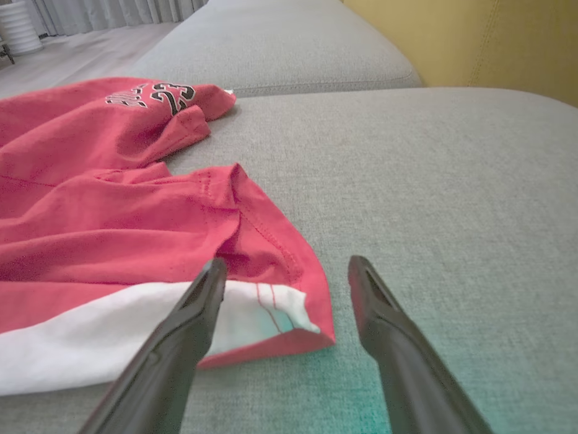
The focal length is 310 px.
(1) Which one is closer to the lens, the spot at (305, 314) or the spot at (196, 213), in this image?
Solution: the spot at (305, 314)
(2) For this image, is the spot at (401, 111) less than 20 cm away from the camera? (yes/no)
Solution: no
(3) what depth is the spot at (405, 144) at
Solution: approximately 23.9 cm
